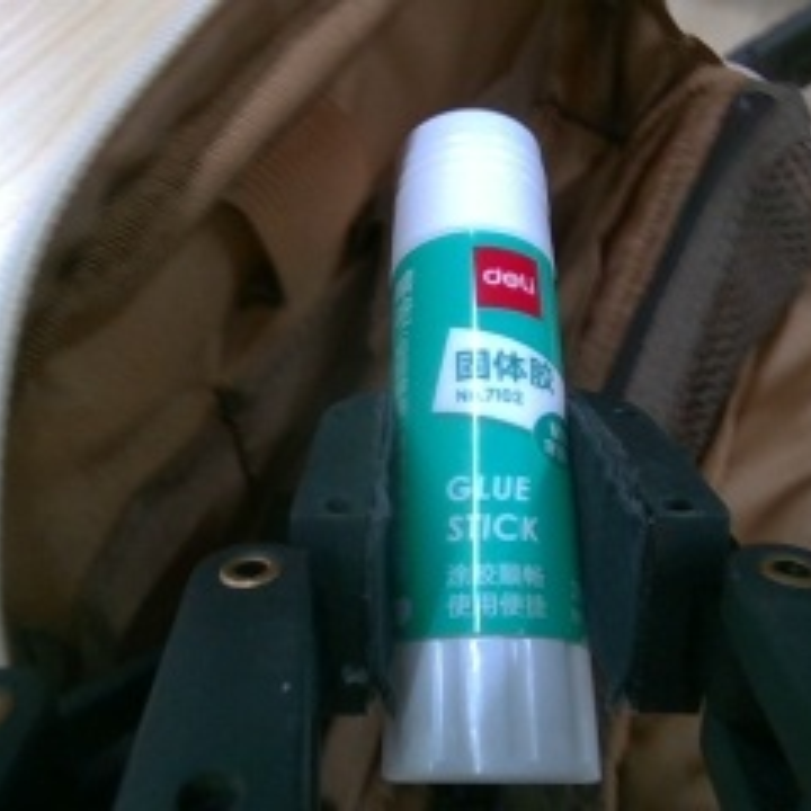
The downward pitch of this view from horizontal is 59 degrees.
